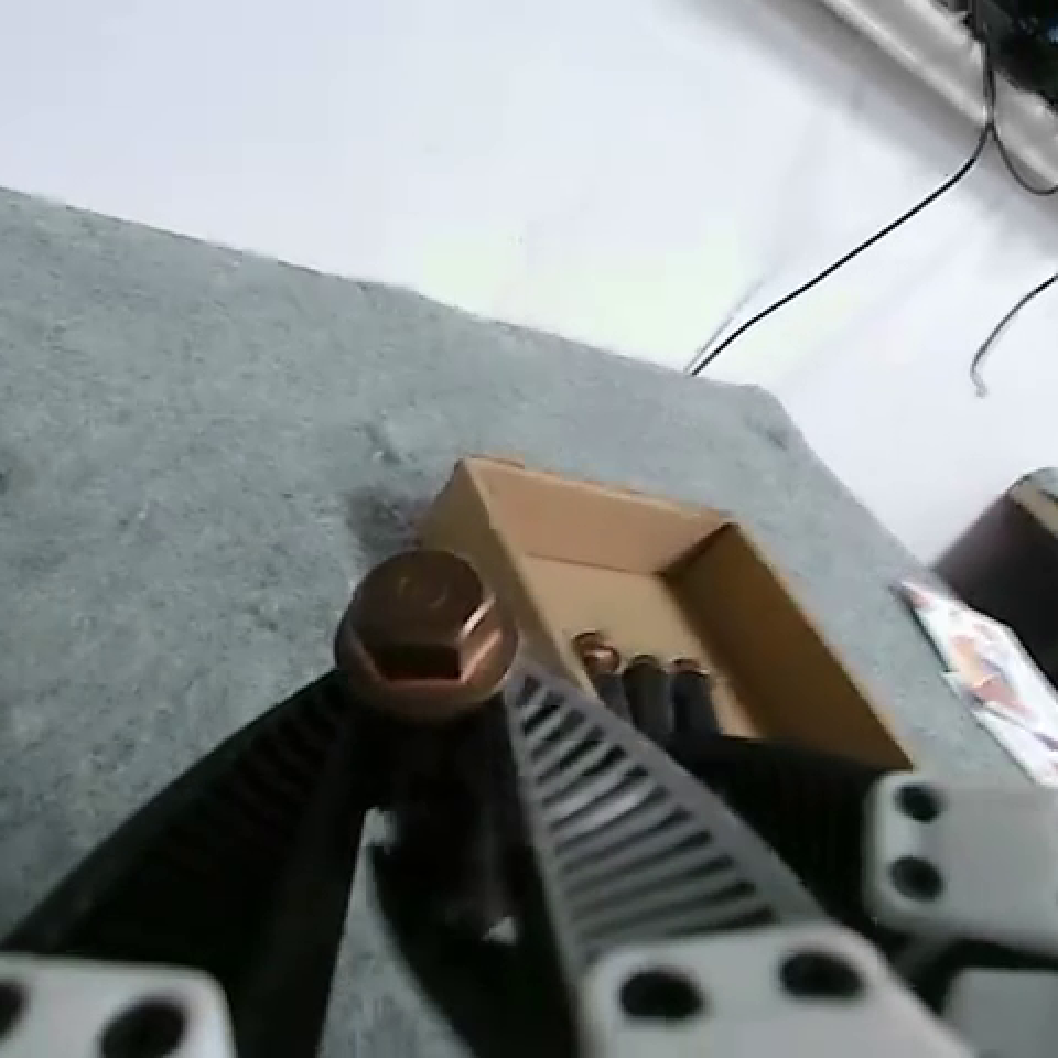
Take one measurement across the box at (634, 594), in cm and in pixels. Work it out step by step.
True span ≈ 18.9 cm
Opposite edges: (421, 531), (834, 655)
Span in pixels = √((834 - 421)² + (655 - 531)²) = 431 px
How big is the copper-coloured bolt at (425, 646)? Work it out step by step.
True span ≈ 2.0 cm
Opposite edges: (372, 572), (471, 709)
Span in pixels = √((471 - 372)² + (709 - 572)²) = 169 px
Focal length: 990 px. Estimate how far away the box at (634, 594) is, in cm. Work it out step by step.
Depth = focal length · true span / span in pixels = 990 · 18.9 / 431 = 43.4 cm
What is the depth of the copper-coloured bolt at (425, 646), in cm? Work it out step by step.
Depth = focal length · true span / span in pixels = 990 · 2.0 / 169 = 11.7 cm
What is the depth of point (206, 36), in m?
0.47
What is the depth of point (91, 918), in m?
0.08
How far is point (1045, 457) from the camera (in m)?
1.04
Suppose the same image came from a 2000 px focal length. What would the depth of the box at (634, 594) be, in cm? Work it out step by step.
Depth = focal length · true span / span in pixels = 2000 · 18.9 / 431 = 87.7 cm
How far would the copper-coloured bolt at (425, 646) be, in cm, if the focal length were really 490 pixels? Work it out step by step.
Depth = focal length · true span / span in pixels = 490 · 2.0 / 169 = 5.8 cm
